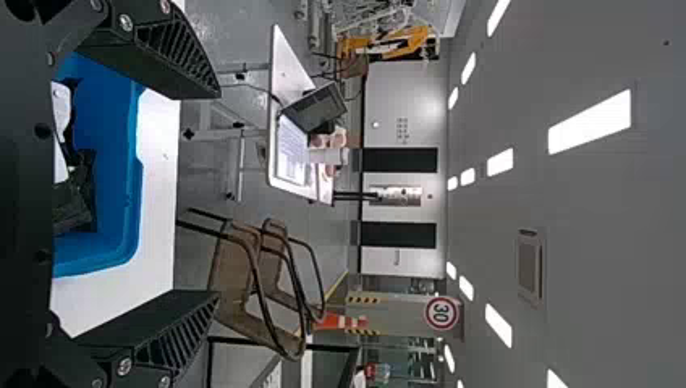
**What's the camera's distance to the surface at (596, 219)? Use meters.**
2.789 m

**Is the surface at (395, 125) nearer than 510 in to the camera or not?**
yes

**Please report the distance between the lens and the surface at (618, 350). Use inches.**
98.3 in

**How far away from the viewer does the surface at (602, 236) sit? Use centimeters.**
270.5 cm

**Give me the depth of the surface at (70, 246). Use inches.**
14.4 in

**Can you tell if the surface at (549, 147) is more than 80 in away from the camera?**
yes

